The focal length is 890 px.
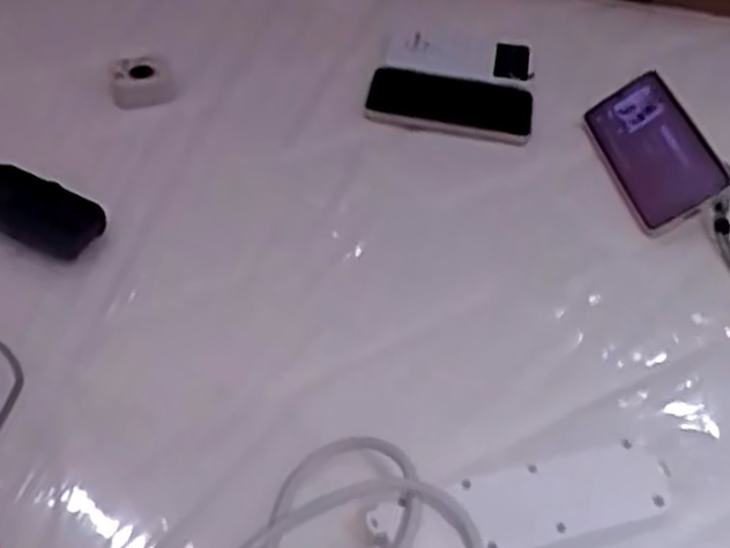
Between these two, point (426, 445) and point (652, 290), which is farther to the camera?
point (652, 290)

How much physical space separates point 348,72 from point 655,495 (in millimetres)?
527

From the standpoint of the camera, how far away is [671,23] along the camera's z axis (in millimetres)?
1024

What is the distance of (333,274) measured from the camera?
2.401 ft

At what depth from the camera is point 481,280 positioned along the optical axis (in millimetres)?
729

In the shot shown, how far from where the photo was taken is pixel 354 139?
2.726ft

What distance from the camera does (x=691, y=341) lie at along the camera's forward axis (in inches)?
26.02

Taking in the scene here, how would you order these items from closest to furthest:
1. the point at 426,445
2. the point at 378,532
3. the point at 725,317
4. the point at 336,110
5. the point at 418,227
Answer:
the point at 378,532, the point at 426,445, the point at 725,317, the point at 418,227, the point at 336,110

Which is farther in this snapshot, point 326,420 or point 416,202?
point 416,202

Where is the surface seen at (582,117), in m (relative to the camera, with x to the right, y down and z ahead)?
(0.209, -0.150, 0.857)

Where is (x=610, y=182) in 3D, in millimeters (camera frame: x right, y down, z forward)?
(214, -80, 779)

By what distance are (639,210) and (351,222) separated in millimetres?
244

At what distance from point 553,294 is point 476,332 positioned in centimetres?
7.6

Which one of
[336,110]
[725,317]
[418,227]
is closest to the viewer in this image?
[725,317]

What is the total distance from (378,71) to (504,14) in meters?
0.228

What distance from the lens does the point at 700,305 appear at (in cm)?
68.2

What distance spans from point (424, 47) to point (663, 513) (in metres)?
0.542

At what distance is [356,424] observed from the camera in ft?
1.909

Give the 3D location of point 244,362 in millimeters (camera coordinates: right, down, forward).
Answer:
(-88, 64, 644)

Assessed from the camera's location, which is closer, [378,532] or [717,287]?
[378,532]

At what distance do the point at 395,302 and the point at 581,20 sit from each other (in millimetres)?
532

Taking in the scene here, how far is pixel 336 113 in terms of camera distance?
0.865m

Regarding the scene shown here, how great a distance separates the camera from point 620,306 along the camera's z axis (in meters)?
0.686
